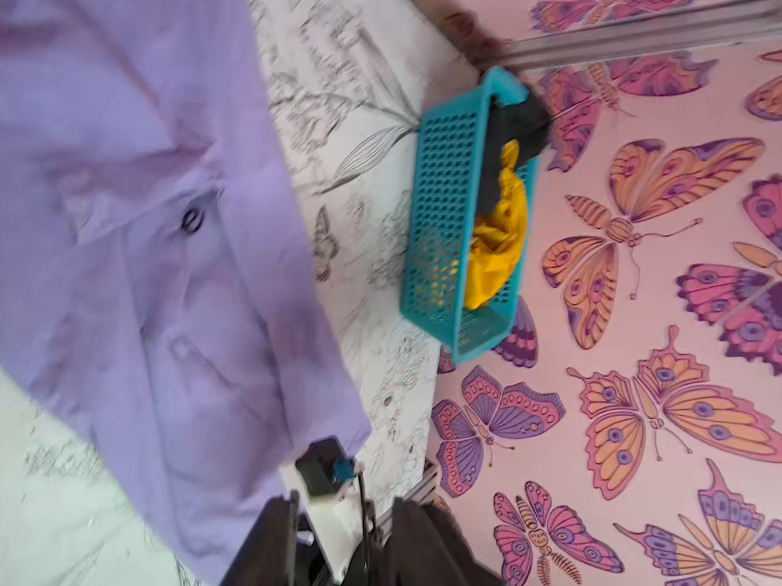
- the lavender cloth at (x=28, y=93) left or right of hand: left
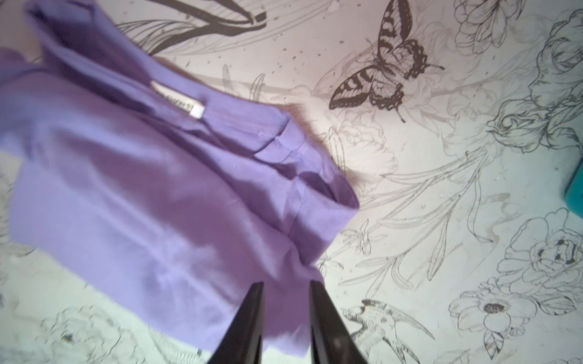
- the cloth at (x=231, y=173) left or right of hand: left
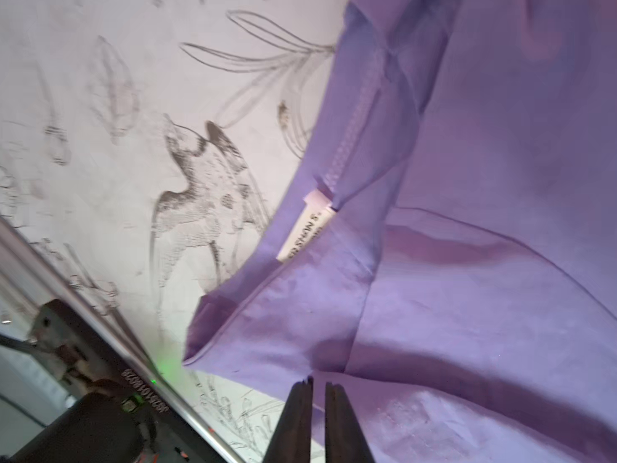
- the purple cloth at (x=507, y=295) left or right of hand: right
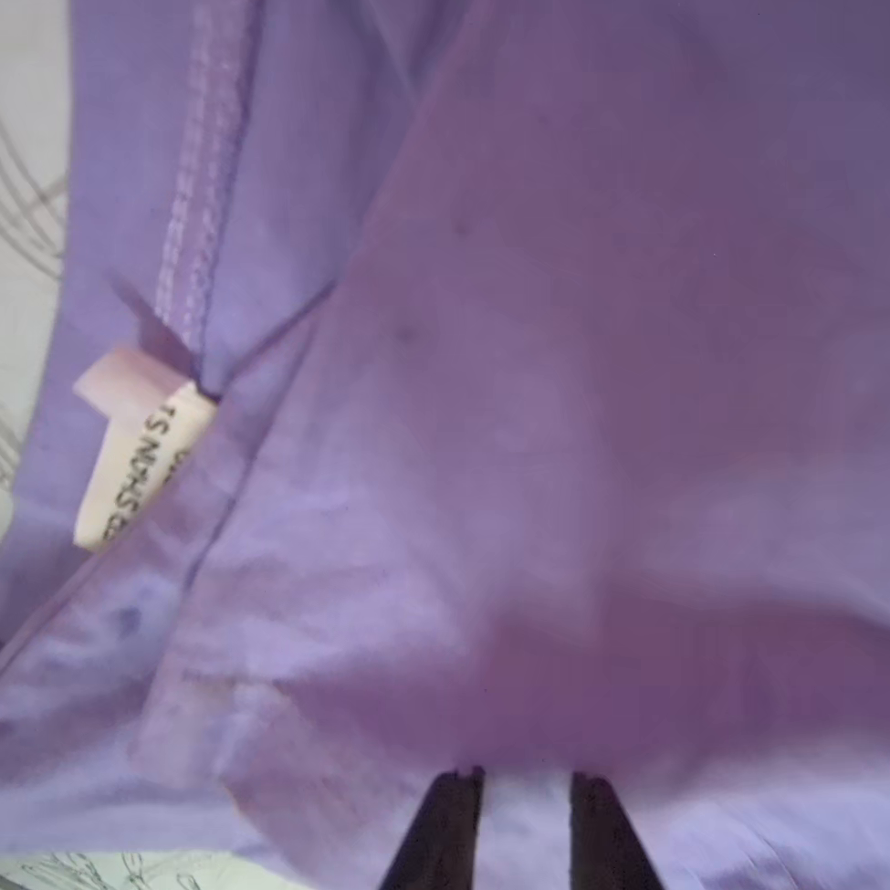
- the purple cloth at (x=800, y=323) left or right of hand: right
